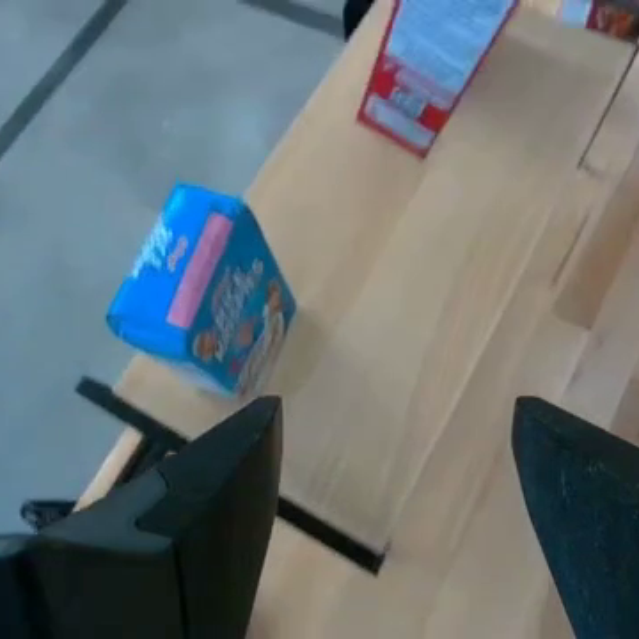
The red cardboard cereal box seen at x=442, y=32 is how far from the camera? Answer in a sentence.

From the lens, the red cardboard cereal box seen at x=442, y=32 is about 229mm away.

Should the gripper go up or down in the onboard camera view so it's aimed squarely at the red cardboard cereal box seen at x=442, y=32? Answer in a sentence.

In this camera frame, the fingers aim at the red cardboard cereal box seen at x=442, y=32 once they move up.

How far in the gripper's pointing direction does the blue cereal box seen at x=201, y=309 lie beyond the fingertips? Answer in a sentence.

The along-axis distance from the fingertips to the blue cereal box seen at x=201, y=309 works out to 140mm.

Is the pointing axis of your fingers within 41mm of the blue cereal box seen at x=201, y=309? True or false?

False.

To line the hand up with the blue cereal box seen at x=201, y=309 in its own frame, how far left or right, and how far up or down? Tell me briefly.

It's 76mm to the left and 24mm down.

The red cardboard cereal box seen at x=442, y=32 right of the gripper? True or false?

True.

